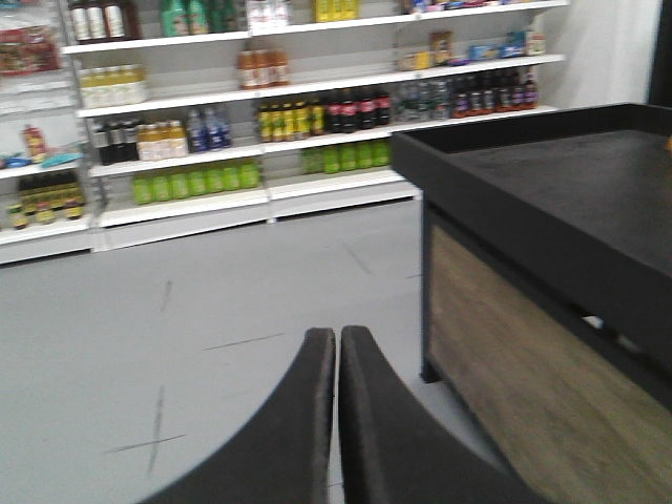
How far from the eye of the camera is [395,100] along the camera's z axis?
10.620 ft

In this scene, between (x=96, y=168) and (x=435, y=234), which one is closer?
(x=435, y=234)

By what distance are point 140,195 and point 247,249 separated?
767 mm

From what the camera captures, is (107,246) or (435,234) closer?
(435,234)

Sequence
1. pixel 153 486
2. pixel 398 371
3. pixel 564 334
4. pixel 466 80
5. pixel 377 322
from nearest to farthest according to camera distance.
pixel 564 334
pixel 153 486
pixel 398 371
pixel 377 322
pixel 466 80

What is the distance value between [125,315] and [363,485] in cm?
222.5

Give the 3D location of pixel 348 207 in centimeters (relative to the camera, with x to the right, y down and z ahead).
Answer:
(9.1, -17.7, 309.4)

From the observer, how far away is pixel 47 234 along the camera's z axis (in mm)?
2682

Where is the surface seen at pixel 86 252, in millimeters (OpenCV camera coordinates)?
(-1308, 81, 2791)

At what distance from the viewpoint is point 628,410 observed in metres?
0.71

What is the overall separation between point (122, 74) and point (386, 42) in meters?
1.52

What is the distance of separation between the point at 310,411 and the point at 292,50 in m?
3.16

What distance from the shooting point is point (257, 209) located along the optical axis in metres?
2.92

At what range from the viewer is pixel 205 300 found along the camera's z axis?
2.17 m

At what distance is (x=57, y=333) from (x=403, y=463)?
226.9 centimetres

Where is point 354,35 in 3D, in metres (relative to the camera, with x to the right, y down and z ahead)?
(0.128, -1.199, 3.090)

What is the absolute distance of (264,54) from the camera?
2.86m

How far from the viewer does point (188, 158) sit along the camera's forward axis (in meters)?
2.80

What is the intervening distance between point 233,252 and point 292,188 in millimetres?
597

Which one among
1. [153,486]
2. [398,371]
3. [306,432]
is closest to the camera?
[306,432]

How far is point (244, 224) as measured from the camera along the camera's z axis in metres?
2.97

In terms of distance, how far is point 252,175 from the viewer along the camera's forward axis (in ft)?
10.00
